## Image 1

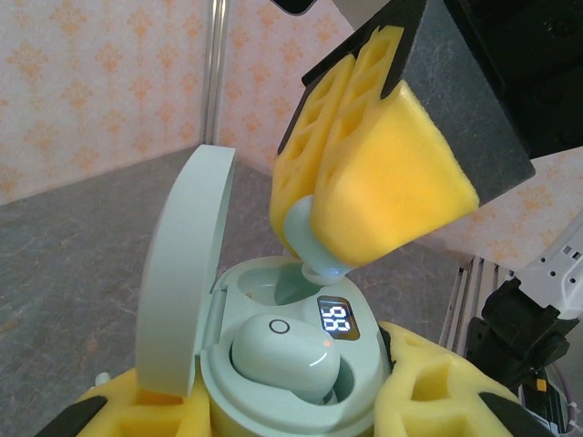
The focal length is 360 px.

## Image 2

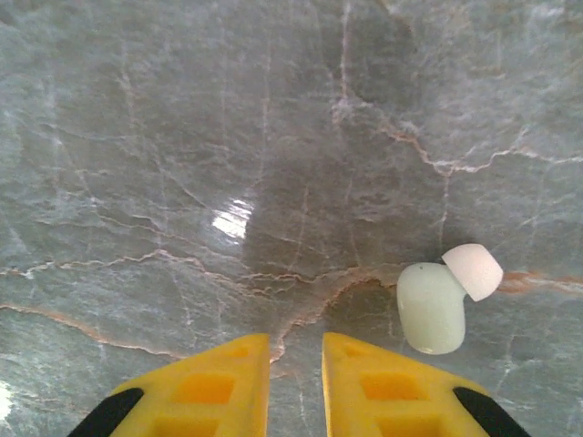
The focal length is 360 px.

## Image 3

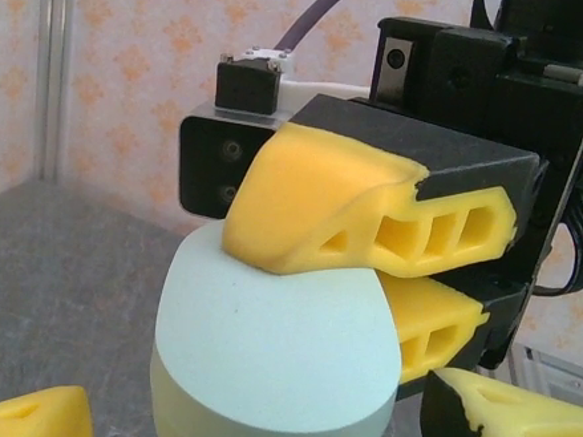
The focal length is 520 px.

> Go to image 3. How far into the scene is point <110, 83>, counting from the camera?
approx. 77.6 centimeters
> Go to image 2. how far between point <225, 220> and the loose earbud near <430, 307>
approx. 5.3 centimeters
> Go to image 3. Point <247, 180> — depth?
approx. 10.3 centimeters
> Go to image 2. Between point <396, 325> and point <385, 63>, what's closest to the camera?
point <385, 63>
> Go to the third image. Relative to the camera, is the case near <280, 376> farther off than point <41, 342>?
no
